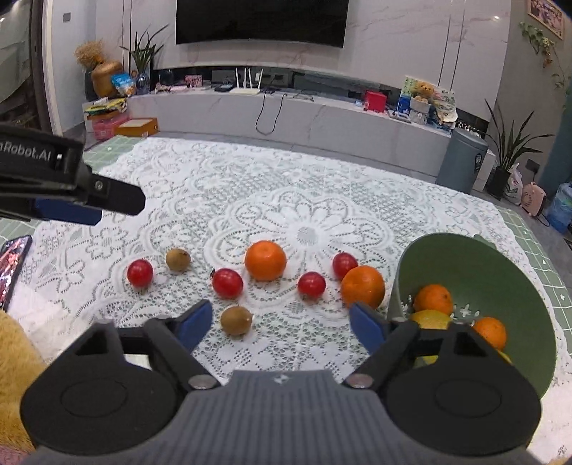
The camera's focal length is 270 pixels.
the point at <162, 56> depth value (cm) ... 167.2
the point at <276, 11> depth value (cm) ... 127.7
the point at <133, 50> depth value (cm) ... 158.7
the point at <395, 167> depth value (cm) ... 161.8
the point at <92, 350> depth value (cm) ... 6.1
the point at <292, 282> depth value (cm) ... 29.4
